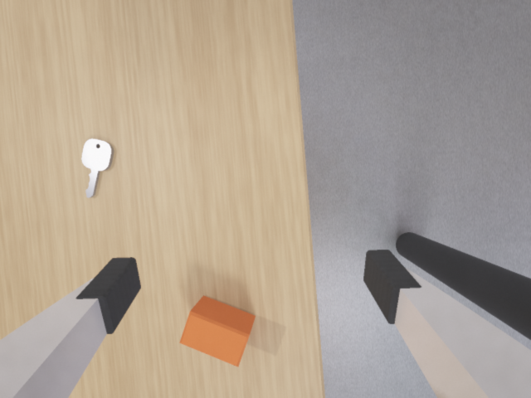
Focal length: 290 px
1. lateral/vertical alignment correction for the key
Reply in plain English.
12.3 centimetres to the left and 1.5 centimetres up, then it's aligned.
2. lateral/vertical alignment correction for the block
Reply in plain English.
2.5 centimetres to the left and 8.4 centimetres down, then it's aligned.
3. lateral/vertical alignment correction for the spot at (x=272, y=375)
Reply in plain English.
1.2 centimetres to the right and 13.8 centimetres down, then it's aligned.
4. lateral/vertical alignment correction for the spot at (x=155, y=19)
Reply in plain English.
7.4 centimetres to the left and 11.8 centimetres up, then it's aligned.
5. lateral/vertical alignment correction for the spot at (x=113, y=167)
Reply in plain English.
11.2 centimetres to the left and 1.0 centimetres up, then it's aligned.
